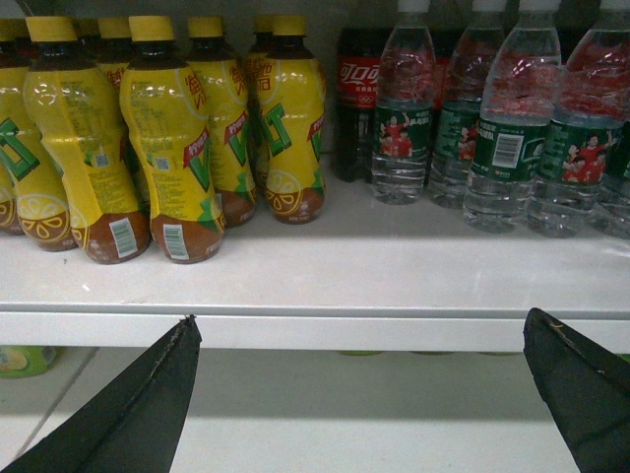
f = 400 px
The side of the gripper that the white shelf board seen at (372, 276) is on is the right.
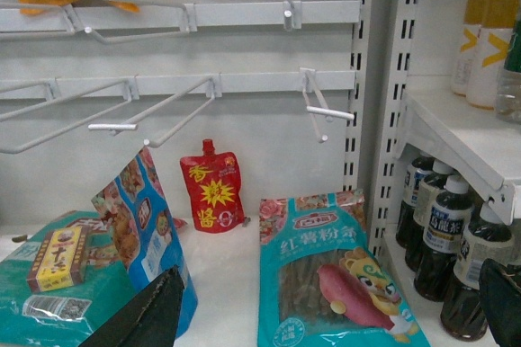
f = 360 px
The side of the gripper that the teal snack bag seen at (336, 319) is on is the right.
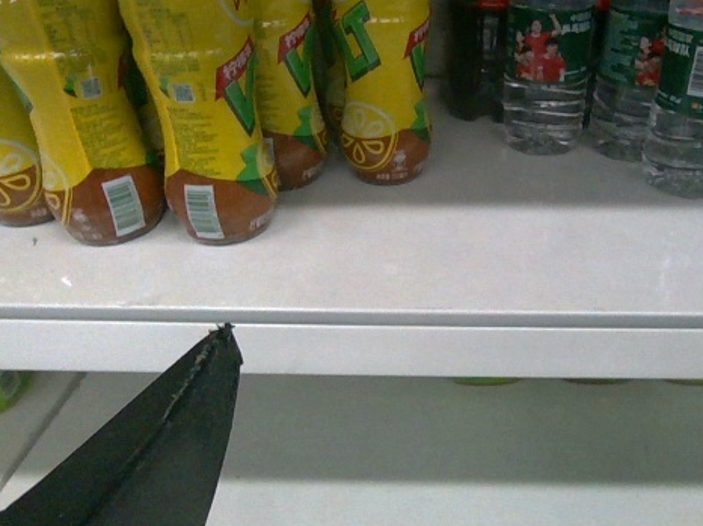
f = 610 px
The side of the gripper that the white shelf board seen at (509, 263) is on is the right.
